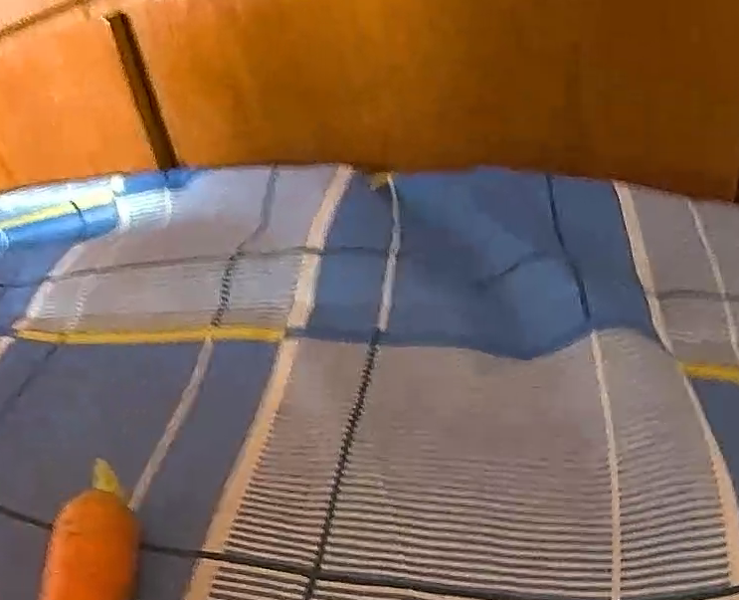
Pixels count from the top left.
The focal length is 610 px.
Query: Say which is more distant from the camera: the spot at pixel (692,345) or the spot at pixel (65,40).
a. the spot at pixel (65,40)
b. the spot at pixel (692,345)
Result: a
Query: From the camera's point of view, which is nearer: the spot at pixel (237,256) or the spot at pixel (333,399)?
a. the spot at pixel (333,399)
b. the spot at pixel (237,256)
Result: a
Query: What distance separates the spot at pixel (426,398) from the camera?
a. 0.17 m
b. 0.23 m
c. 0.46 m
d. 0.33 m
Result: b
Query: Estimate how far from the lens the spot at pixel (374,193) is.
a. 0.11 m
b. 0.35 m
c. 0.20 m
Result: b
Query: Estimate the distance between the camera and the spot at pixel (233,95).
a. 0.38 m
b. 0.54 m
Result: a
